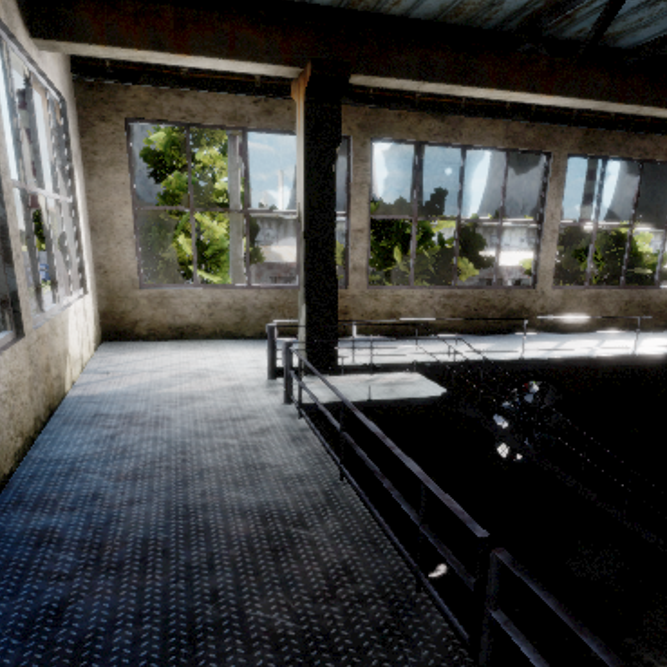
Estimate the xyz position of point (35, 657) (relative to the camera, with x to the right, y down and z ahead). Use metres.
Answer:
(-1.33, 1.45, 2.44)

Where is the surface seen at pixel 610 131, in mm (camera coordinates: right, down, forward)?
(5545, -3915, 12130)

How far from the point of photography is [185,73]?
1001 centimetres

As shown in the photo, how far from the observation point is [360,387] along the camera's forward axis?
7420mm

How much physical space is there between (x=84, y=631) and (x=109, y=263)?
8357 millimetres

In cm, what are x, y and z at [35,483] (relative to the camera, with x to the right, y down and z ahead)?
(-224, 116, 433)

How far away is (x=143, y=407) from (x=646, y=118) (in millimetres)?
11361

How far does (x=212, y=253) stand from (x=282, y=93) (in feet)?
52.8

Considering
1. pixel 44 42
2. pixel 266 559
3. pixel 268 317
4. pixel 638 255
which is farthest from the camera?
pixel 638 255

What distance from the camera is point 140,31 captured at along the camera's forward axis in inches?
278

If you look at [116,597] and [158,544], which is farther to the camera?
[158,544]

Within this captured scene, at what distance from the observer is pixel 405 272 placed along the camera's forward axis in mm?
27830

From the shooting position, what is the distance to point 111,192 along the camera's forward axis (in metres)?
10.0

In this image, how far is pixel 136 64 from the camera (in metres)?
9.82

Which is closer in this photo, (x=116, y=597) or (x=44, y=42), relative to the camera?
(x=116, y=597)

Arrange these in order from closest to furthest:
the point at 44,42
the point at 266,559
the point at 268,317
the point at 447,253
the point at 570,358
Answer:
the point at 266,559 < the point at 44,42 < the point at 570,358 < the point at 268,317 < the point at 447,253

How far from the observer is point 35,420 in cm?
533

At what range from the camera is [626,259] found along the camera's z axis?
1279 cm

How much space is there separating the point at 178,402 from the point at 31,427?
170cm

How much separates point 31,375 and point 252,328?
224 inches

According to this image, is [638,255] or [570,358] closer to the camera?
[570,358]

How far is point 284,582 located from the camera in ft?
9.91

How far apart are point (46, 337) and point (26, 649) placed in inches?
164
